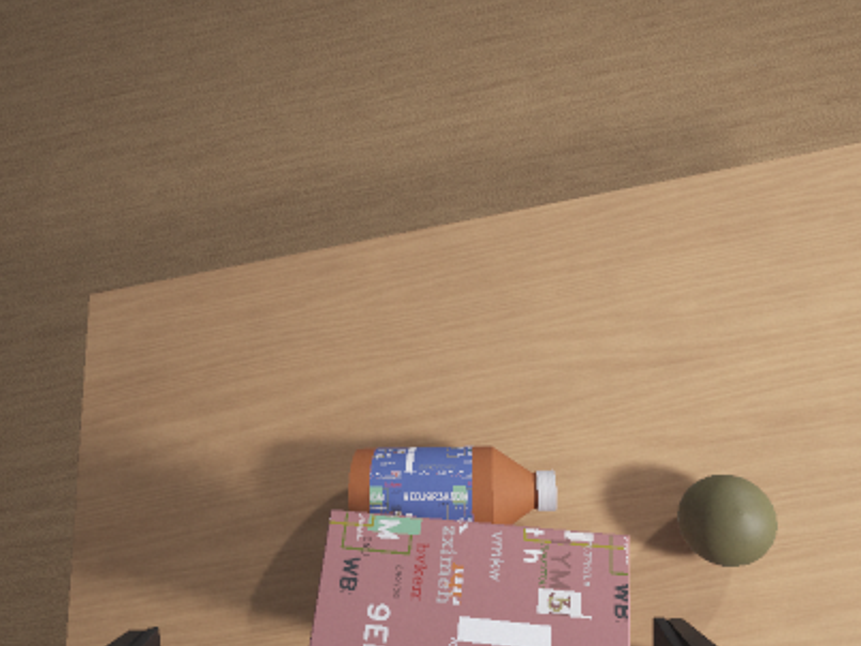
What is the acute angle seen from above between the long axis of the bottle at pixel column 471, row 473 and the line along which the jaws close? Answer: 2 deg.
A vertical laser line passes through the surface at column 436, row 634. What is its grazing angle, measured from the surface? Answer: 90 deg.
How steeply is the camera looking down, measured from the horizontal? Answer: 63 deg.
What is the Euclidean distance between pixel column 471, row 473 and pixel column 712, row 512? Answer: 16 centimeters.
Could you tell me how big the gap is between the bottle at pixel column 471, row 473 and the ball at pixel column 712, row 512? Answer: 9 centimeters.
